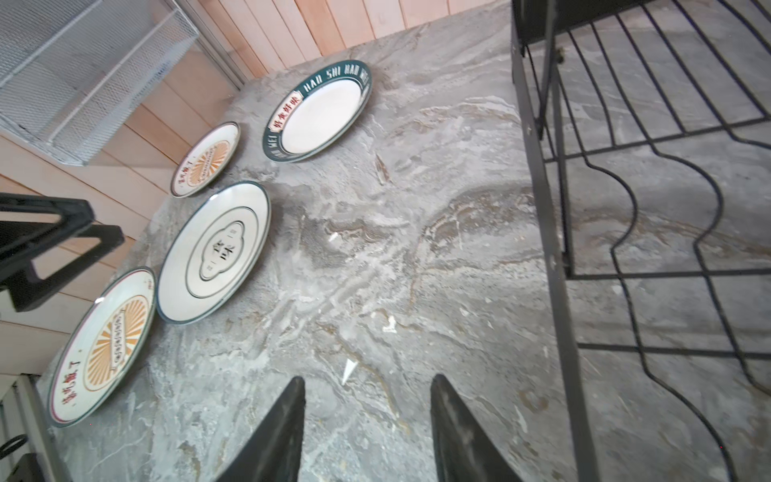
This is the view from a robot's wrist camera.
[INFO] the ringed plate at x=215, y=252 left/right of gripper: Left
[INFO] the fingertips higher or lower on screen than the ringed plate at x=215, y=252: Lower
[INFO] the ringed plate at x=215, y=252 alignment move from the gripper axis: 21.3 cm left, 10.6 cm down
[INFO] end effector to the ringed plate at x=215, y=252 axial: 27.7 cm
